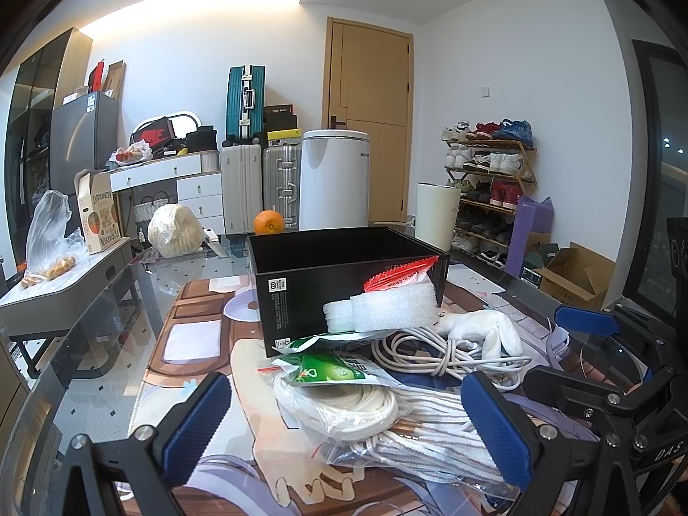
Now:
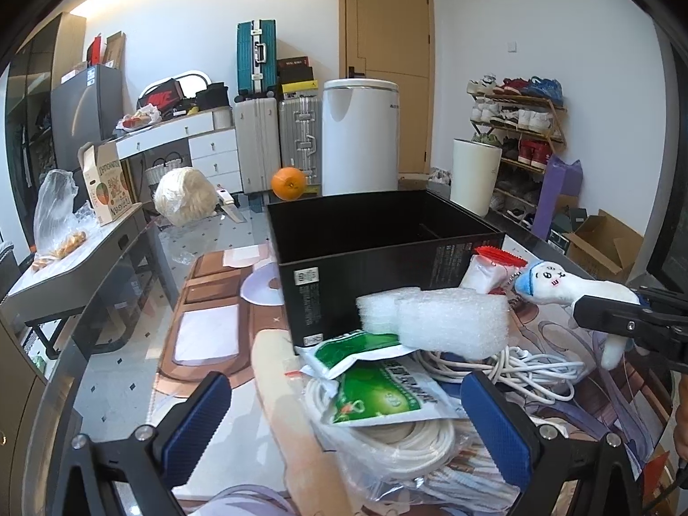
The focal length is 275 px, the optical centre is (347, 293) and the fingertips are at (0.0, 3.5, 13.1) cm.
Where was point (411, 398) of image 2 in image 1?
[357, 372]
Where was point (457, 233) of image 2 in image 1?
[408, 255]
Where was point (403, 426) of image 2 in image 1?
[352, 396]
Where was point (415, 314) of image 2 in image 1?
[364, 302]
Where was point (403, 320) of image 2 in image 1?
[356, 312]
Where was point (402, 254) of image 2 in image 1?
[360, 270]
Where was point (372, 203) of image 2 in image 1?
[338, 234]
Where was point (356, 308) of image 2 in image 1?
[323, 315]
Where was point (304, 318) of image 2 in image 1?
[274, 322]
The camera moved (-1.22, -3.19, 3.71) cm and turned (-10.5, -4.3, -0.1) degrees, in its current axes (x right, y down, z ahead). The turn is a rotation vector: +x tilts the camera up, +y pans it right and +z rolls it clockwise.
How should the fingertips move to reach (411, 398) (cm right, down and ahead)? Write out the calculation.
In image 1: (357, 372)
Lens distortion: small
With the camera's turn undone = (357, 372) rotated by (10.5, 4.3, 0.1) degrees = (377, 320)
Shift in y = 320 − 398 = -78 px
Pixels from centre = 320 − 293 = 27 px
Depth = (focal length × move down − pixels from centre × move ahead) ÷ shift = (275 × (-3.19) − 27 × 3.71) ÷ (-78) = (-877.25 − 100.17) ÷ (-78) = -977.42 ÷ (-78) = 12.5 cm
Right of the camera ≈ 3.2 cm
Down from the camera ≈ 5.2 cm
Offset = (right, down, depth) − fingertips = (3.2, 5.2, 12.5) − (0.0, 3.5, 13.1) = (3.2, 1.7, -0.6) cm
Between the fingers? maybe
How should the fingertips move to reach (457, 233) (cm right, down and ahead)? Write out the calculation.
In image 1: (408, 255)
Lens distortion: too large to triangulate
Depth ≈ 24.7 cm
Right of the camera ≈ 10.7 cm
Down from the camera ≈ -5.8 cm
Offset = (right, down, depth) − fingertips = (10.7, -5.8, 24.7) − (0.0, 3.5, 13.1) = (10.7, -9.3, 11.6) cm
Between the fingers? no
